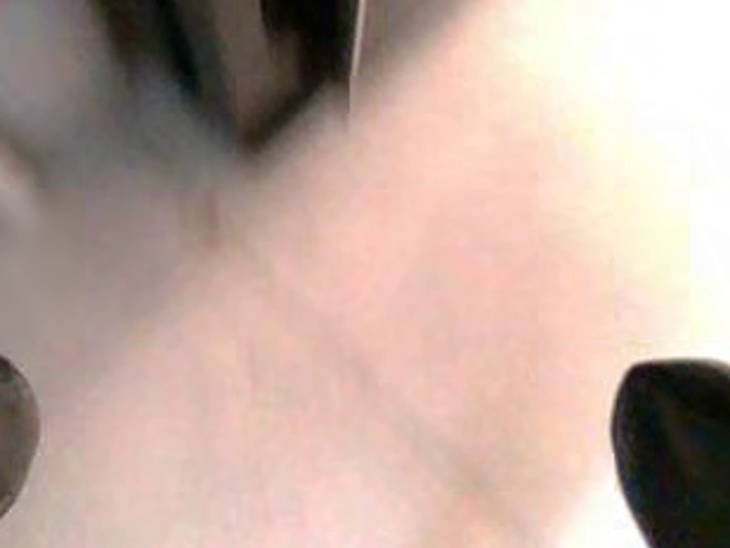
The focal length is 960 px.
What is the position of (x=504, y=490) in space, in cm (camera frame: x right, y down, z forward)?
(8.4, 13.3, 60.3)

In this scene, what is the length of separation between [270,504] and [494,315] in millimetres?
185

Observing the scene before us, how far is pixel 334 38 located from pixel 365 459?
0.839ft

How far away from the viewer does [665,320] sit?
0.63 m

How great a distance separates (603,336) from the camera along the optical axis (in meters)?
0.62

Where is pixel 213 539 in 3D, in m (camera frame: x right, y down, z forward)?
(-0.095, 0.167, 0.590)

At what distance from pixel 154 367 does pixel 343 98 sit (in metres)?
0.22

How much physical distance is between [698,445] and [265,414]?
0.53 metres

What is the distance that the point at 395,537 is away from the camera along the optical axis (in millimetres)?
596

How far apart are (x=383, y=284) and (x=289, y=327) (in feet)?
0.22

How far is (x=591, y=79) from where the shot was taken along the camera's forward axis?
2.181 feet

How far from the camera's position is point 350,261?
0.62m

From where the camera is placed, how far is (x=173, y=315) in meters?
0.61

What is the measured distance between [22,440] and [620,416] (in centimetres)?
6.6

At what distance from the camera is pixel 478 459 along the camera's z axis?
606 millimetres

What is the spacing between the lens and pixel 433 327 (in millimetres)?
620

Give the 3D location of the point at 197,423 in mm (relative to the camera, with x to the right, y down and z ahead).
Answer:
(-107, 96, 602)

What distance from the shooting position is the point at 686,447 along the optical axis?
9.3 centimetres
